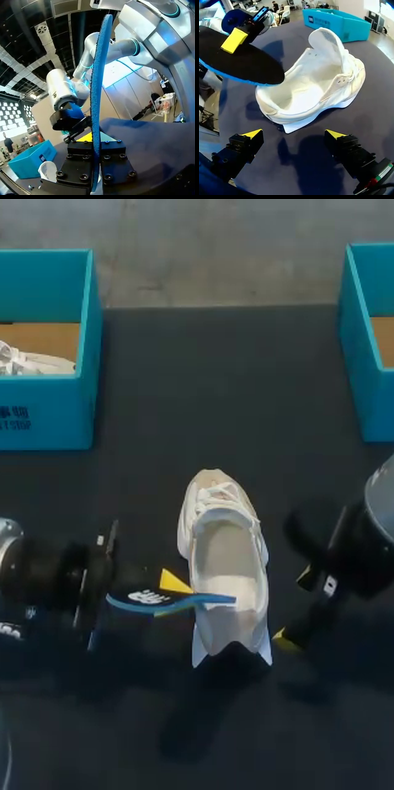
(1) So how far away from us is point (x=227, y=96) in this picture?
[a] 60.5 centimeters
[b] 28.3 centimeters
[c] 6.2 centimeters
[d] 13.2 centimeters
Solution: [b] 28.3 centimeters
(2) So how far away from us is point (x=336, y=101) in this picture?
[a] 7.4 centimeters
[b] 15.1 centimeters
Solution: [b] 15.1 centimeters
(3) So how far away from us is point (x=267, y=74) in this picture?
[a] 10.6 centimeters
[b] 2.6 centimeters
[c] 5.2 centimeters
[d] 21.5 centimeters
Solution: [a] 10.6 centimeters
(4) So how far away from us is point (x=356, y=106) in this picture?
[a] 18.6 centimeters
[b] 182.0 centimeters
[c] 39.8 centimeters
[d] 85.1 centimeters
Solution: [a] 18.6 centimeters
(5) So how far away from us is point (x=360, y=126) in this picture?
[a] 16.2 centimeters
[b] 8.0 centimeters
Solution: [a] 16.2 centimeters
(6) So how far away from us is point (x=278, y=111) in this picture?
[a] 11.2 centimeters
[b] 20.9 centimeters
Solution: [a] 11.2 centimeters
